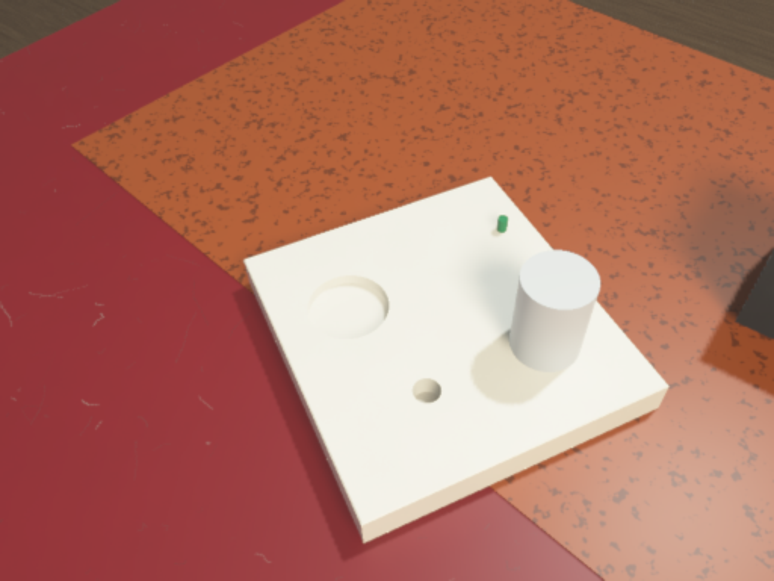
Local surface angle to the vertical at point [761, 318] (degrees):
0
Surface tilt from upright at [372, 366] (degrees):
90
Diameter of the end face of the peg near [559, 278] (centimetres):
2.5
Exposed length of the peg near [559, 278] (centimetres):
3.4
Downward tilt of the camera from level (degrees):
50
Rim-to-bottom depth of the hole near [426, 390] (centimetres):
0.9
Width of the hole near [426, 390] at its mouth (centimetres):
1.0
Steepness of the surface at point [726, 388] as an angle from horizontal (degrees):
0
